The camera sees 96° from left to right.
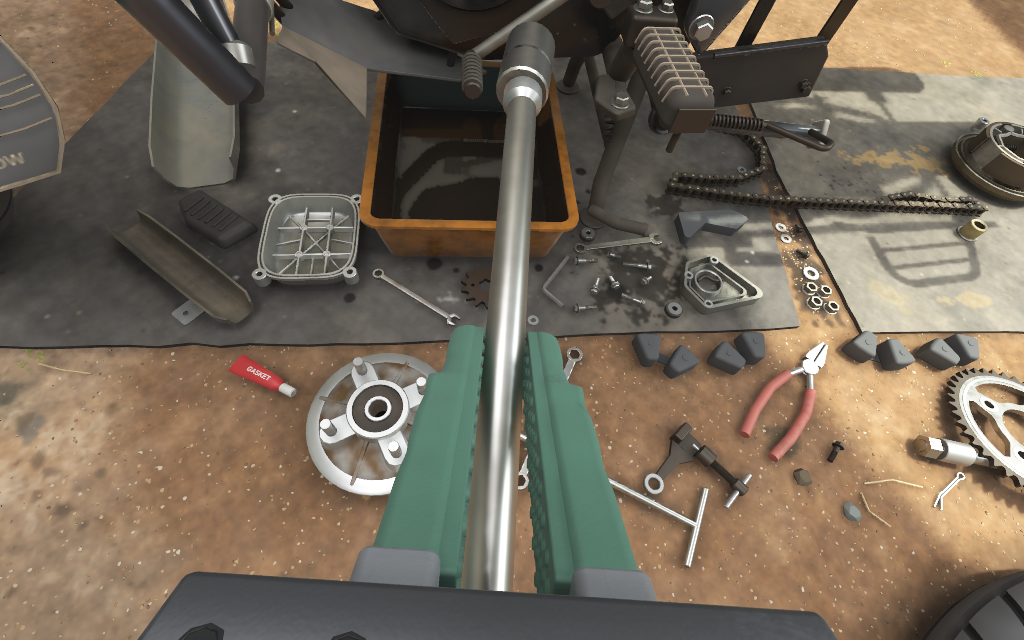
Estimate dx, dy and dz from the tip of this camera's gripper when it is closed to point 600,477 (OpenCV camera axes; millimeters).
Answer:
(21, 22, -73)

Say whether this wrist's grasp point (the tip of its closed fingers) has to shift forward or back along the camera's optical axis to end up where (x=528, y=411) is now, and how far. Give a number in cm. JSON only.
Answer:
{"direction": "back", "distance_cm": 4.0}

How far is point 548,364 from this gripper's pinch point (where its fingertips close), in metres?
0.031

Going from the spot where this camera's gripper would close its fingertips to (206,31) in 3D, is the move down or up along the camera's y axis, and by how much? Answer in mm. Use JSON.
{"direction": "up", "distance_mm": 181}

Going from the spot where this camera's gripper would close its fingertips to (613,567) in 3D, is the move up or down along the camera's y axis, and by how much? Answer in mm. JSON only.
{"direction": "down", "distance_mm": 29}

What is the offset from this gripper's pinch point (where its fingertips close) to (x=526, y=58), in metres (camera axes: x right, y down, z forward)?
(0.010, -0.139, 0.058)

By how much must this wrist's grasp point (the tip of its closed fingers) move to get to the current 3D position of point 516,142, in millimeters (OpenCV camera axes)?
(5, -90, 37)

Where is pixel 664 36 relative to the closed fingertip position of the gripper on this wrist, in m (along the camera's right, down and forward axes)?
(0.121, -0.230, 0.187)

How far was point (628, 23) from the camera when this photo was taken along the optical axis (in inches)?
14.87

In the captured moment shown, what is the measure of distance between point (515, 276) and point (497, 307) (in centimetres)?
1.5

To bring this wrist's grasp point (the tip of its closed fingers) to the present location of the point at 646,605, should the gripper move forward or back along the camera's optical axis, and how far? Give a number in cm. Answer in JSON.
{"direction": "back", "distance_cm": 11.0}

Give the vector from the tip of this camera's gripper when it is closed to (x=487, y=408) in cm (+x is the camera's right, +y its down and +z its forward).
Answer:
(-0.5, 1.7, -2.3)

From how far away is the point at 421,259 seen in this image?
587 millimetres

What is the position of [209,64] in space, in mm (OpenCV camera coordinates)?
(-182, -153, 276)

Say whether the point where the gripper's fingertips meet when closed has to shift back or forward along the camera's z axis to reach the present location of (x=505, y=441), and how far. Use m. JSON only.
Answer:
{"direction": "back", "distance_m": 0.028}

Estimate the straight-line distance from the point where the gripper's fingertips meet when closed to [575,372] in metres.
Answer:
0.379

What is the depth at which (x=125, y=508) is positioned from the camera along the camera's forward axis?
0.423 metres

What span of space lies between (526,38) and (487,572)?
0.239 meters

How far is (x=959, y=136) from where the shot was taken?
2.756ft
